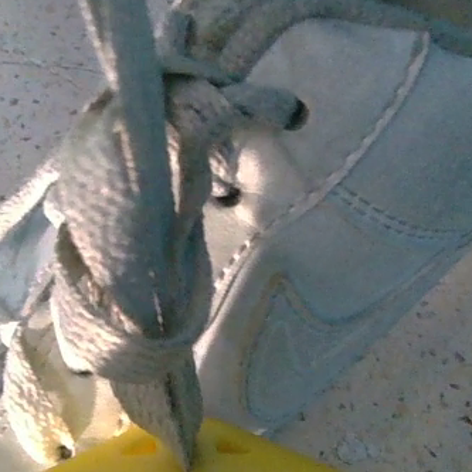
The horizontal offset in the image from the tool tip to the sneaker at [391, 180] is 0.028 m to the right.
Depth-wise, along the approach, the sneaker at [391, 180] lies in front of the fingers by 0.005 m.
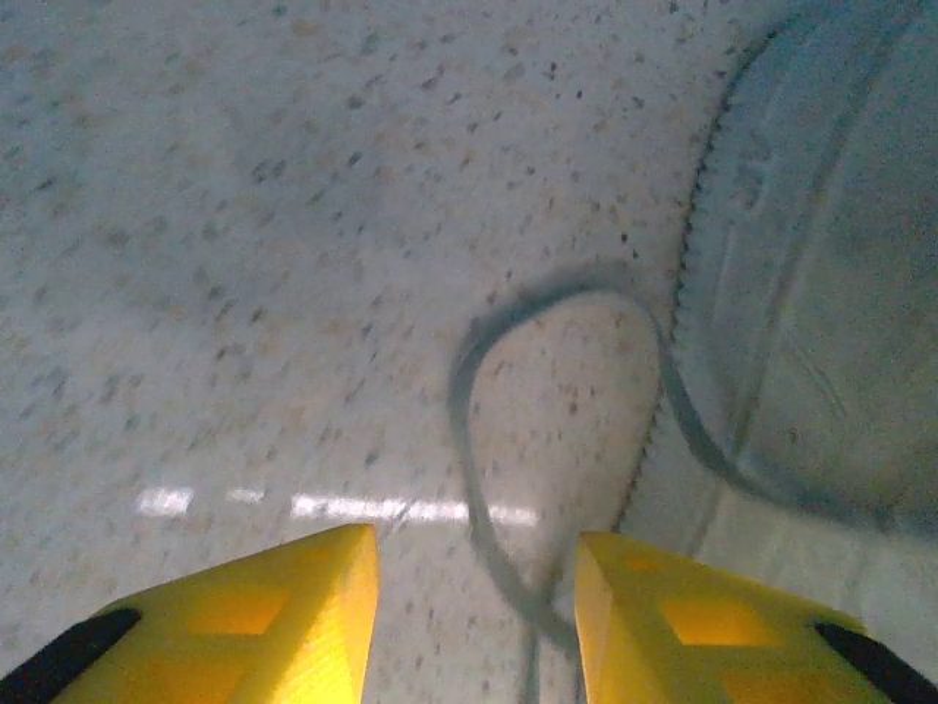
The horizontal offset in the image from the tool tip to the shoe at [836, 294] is 0.065 m to the right.
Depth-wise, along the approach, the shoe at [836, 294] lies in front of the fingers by 0.030 m.
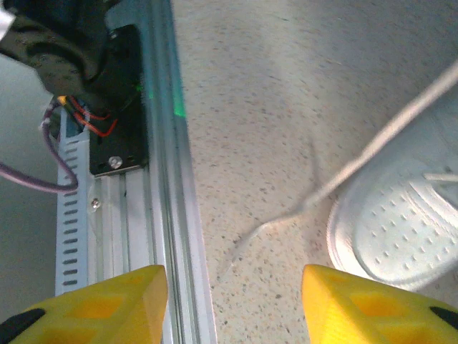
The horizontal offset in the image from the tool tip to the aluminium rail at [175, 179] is 0.061 m to the left.
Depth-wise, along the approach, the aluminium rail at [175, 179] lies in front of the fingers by 0.202 m.
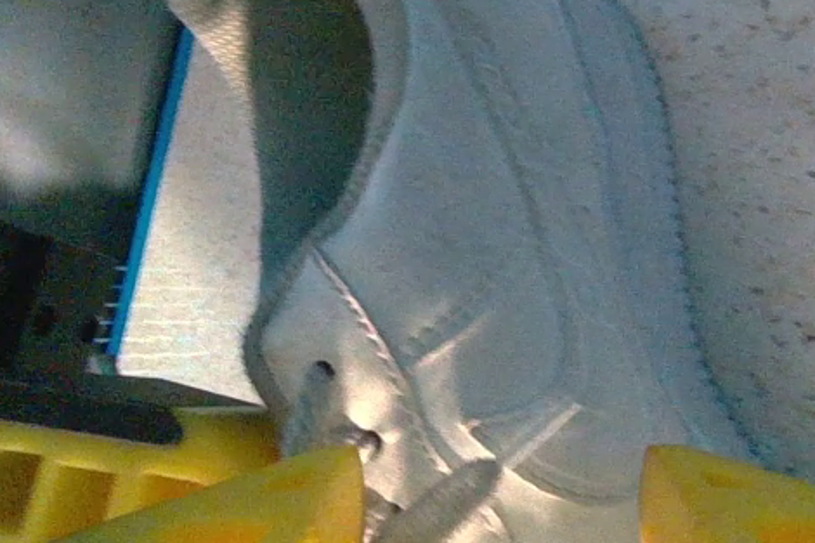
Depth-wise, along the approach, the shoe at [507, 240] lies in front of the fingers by 0.044 m.
